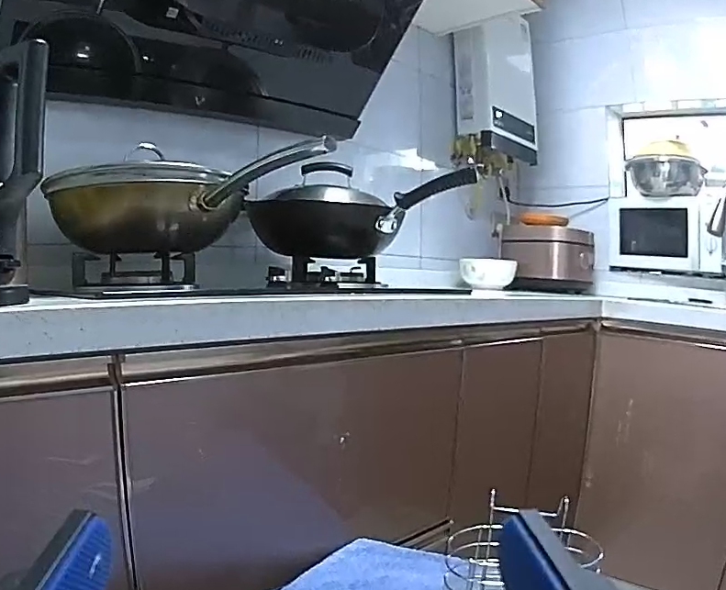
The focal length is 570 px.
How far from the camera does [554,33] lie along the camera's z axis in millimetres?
1932

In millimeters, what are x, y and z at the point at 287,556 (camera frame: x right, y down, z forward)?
(-93, 334, 662)

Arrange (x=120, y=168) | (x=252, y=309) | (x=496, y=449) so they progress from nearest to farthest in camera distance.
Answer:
1. (x=252, y=309)
2. (x=120, y=168)
3. (x=496, y=449)

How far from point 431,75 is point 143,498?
5.164 ft

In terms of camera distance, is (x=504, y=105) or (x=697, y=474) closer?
(x=697, y=474)

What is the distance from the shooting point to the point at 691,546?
109.7cm

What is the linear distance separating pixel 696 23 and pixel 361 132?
1.29 meters

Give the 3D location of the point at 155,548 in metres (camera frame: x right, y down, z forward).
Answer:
(-0.221, 0.270, 0.531)

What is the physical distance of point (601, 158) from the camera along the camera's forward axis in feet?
6.06

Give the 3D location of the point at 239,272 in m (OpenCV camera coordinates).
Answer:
(-0.277, -0.054, 1.248)

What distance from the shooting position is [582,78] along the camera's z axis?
6.153 feet

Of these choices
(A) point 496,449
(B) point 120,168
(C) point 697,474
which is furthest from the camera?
(C) point 697,474

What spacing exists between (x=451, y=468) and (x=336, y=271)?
452mm

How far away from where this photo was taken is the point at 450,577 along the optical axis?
46.3 cm

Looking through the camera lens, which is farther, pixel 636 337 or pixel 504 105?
pixel 504 105

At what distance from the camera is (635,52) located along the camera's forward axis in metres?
1.73

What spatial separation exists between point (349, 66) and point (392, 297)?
0.72 metres

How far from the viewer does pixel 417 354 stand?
0.82 m

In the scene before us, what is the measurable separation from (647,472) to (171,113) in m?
1.37

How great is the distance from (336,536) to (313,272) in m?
0.53

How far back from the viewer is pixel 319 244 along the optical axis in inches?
40.88

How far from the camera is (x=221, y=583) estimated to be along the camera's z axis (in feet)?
1.94

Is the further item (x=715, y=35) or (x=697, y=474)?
(x=715, y=35)
